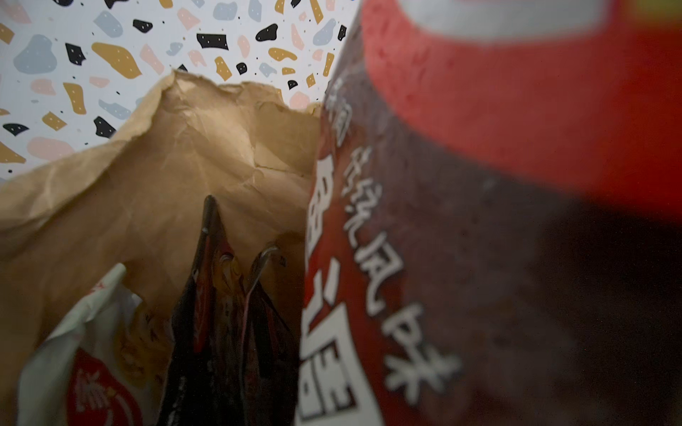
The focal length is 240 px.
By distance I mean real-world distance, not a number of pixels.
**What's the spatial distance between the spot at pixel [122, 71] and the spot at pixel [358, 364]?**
about 23.1 in

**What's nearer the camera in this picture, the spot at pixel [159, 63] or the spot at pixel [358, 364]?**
the spot at pixel [358, 364]

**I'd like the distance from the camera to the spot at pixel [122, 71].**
about 16.3 in

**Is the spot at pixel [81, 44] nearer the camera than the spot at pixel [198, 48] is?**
yes

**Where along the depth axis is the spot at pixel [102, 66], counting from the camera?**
about 15.6 in

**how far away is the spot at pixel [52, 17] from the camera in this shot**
about 13.4 in

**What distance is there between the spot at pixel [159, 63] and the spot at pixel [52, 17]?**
about 4.9 in

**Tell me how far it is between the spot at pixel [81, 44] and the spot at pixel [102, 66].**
about 1.2 in

